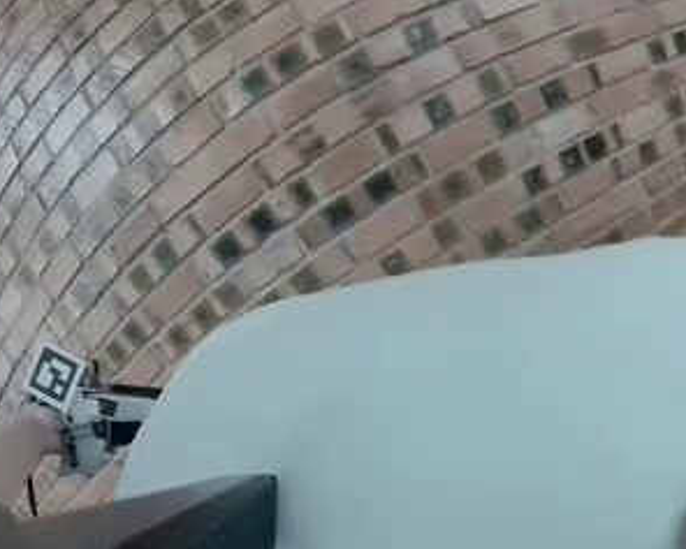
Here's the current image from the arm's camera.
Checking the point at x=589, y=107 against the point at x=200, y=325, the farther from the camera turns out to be the point at x=200, y=325.
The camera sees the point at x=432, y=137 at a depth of 54 cm.
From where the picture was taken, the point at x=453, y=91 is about 52 cm away.
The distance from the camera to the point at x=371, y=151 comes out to 56 cm.
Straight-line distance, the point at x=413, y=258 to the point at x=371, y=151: 19 cm.
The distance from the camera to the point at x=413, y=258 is 59 cm.
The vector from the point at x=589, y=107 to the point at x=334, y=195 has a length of 47 cm.
